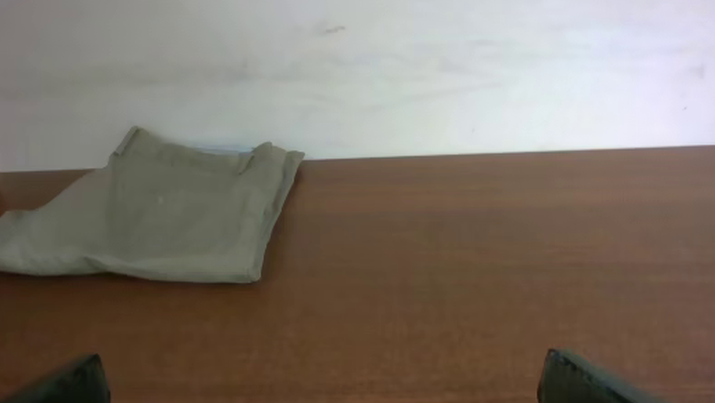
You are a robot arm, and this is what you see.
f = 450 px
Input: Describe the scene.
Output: A greyish folded cloth lies on the left of a brown wooden surface, near its back edge. Behind it is a plain white wall with faint marks. Two dark gripper tips show at the bottom corners, and the rest of the surface is empty.
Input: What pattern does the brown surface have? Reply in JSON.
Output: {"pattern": "wood grain"}
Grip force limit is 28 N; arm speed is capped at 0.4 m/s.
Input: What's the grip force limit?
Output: 28 N
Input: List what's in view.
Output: Grey cloth, brown wooden surface, white wall, two dark gripper tips
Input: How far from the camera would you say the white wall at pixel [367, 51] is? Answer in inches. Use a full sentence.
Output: The picture puts the white wall at pixel [367, 51] at a depth of 22.8 in.
